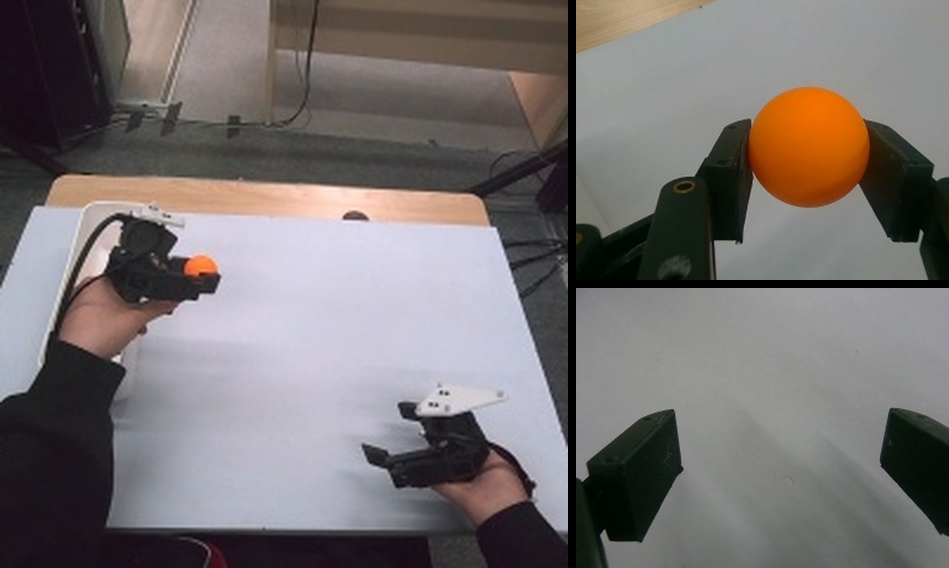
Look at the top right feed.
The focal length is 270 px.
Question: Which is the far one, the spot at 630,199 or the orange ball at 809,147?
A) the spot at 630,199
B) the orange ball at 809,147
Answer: A)

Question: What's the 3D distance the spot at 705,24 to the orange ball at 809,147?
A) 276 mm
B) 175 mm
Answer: A)

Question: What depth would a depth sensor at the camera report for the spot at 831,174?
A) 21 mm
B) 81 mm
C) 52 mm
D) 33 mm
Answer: B)

